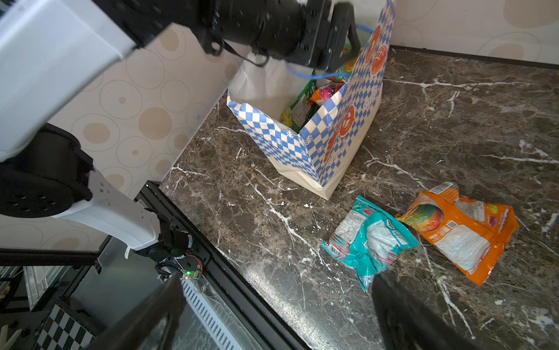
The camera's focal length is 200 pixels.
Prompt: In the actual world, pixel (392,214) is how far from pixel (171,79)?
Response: 74.4 centimetres.

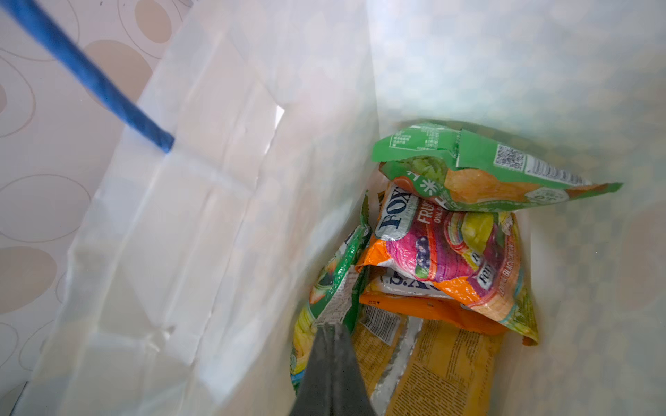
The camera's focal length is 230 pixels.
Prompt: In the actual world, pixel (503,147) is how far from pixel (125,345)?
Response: 20.2 centimetres.

